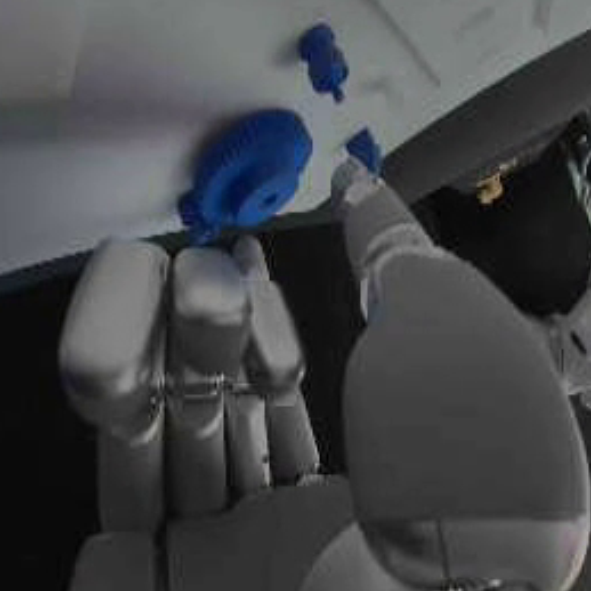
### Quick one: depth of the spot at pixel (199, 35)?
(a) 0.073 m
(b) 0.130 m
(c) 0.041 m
a

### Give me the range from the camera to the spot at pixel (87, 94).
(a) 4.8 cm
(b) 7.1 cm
b

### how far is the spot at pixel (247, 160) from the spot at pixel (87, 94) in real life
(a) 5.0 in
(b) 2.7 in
b

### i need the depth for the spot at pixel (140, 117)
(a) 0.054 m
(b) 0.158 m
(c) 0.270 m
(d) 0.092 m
d

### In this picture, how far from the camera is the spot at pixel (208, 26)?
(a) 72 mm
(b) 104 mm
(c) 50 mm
a

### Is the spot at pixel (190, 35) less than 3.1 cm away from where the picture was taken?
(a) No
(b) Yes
a

